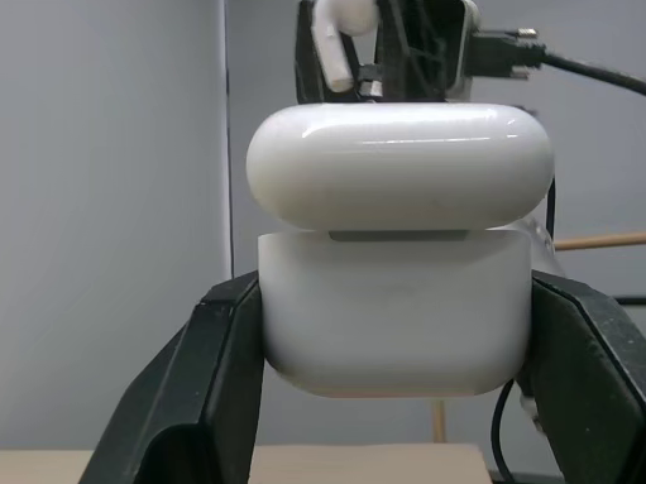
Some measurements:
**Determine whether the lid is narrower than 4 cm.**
Yes

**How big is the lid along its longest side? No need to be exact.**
About 5 cm, I think.

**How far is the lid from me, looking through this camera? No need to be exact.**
I'd say 7 cm.

